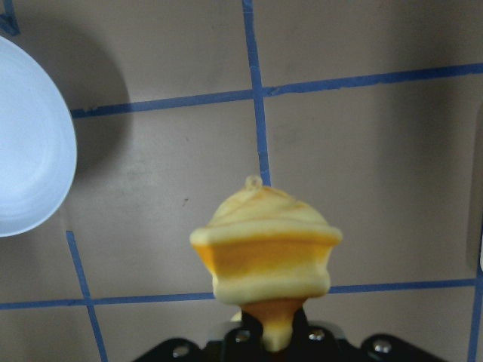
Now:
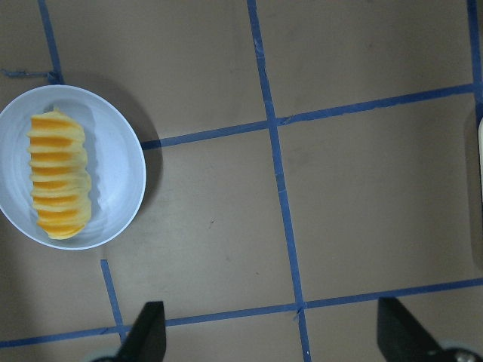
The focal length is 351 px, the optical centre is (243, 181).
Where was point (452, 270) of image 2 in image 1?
[443, 267]
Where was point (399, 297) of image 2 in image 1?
[382, 292]
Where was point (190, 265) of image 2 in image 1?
[161, 242]
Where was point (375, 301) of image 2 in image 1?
[356, 293]
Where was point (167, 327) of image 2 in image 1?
[138, 305]
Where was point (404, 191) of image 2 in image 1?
[400, 181]
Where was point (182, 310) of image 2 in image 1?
[152, 287]
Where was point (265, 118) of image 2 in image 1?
[250, 87]
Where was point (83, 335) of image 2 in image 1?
[49, 304]
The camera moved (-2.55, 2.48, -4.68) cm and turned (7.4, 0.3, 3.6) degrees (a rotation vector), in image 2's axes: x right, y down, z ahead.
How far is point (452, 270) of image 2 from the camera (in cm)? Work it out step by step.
Match in image 1: (443, 267)
Lens distortion: small
Corrected for the turn = (443, 267) rotated by (-7.4, -0.3, -3.6) degrees = (455, 303)
Shift in y = 303 - 270 = 33 px
Pixels from centre = 303 - 181 = 122 px
Depth = (focal length · move down - pixels from centre · move ahead) / shift = (351 · 2.48 - 122 · (-4.68)) / 33 = (870.48 - (-570.96)) / 33 = 1441.44 / 33 = 43.7 cm
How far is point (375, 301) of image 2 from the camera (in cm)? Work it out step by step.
Match in image 1: (356, 293)
Lens distortion: small
Corrected for the turn = (356, 293) rotated by (-7.4, -0.3, -3.6) degrees = (368, 337)
Shift in y = 337 - 301 = 36 px
Pixels from centre = 337 - 181 = 156 px
Depth = (focal length · move down - pixels from centre · move ahead) / shift = (351 · 2.48 - 156 · (-4.68)) / 36 = (870.48 - (-730.08)) / 36 = 1600.56 / 36 = 44.5 cm
